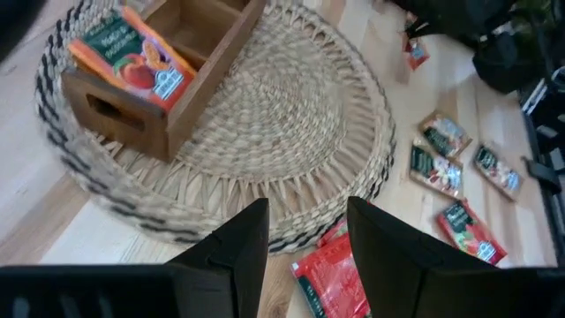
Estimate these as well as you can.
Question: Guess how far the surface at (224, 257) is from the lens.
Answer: The camera is 6.3 cm from the surface at (224, 257).

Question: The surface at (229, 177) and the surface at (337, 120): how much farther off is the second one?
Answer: It's 7.8 cm deeper.

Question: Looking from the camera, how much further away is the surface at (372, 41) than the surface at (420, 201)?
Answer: By about 12.6 cm.

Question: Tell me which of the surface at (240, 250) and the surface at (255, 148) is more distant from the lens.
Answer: It would be the surface at (255, 148).

